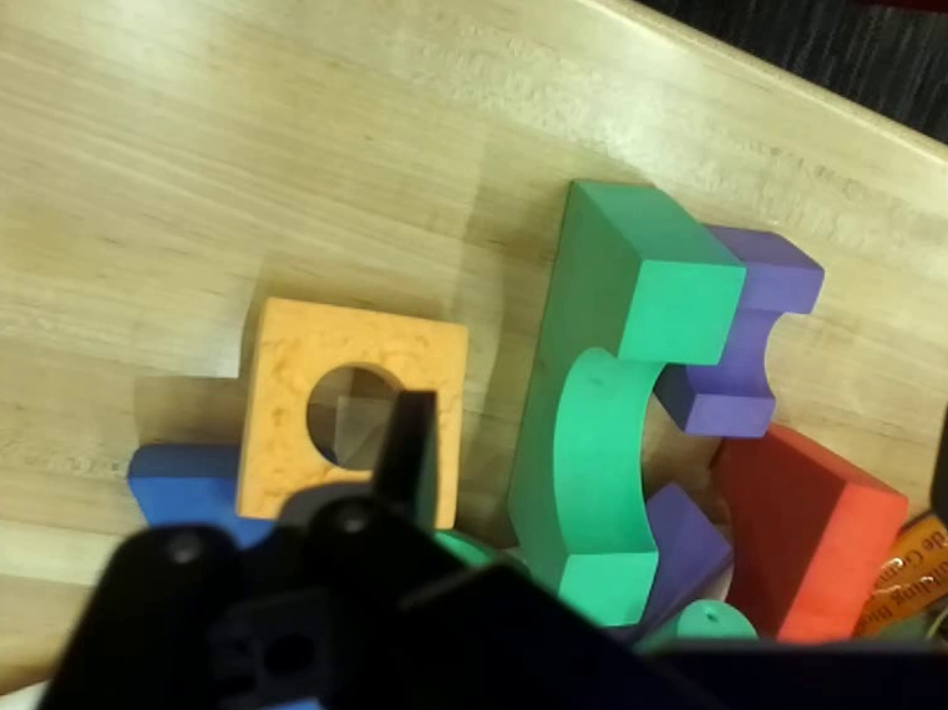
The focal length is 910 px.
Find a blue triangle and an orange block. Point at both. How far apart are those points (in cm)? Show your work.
Blue triangle: at (182, 475), depth ≈ 32.8 cm
Orange block: at (819, 516), depth ≈ 36.0 cm
Offset in the image plane ≈ 23.9 cm
Depth offset = 36.0 - 32.8 = 3.2 cm
Distance = sqrt(offset in the image plane^2 + depth offset^2) = sqrt(23.9^2 + 3.2^2) = 24.1 cm
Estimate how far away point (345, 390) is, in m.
0.363
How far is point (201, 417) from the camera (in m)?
0.354
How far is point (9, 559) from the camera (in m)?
0.361
